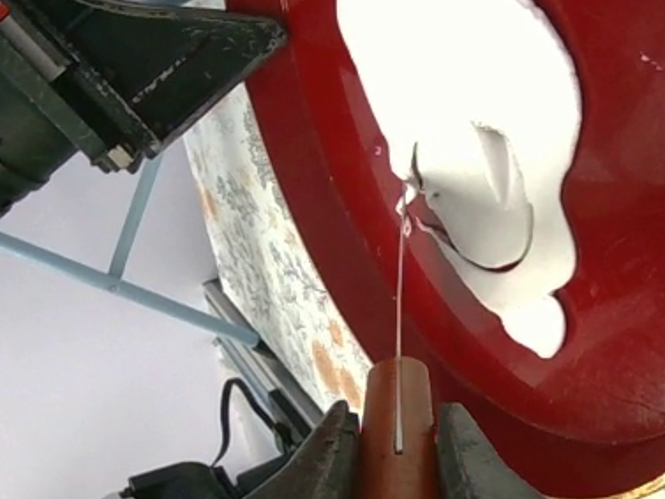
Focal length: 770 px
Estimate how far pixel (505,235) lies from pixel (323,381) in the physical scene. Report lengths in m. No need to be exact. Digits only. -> 0.31
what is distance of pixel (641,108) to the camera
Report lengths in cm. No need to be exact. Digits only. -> 18
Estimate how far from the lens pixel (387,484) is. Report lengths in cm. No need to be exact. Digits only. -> 11
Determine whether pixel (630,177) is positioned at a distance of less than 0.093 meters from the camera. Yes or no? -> no
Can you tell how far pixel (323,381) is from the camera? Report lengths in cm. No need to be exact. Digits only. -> 53
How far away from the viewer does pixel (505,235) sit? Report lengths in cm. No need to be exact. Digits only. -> 25
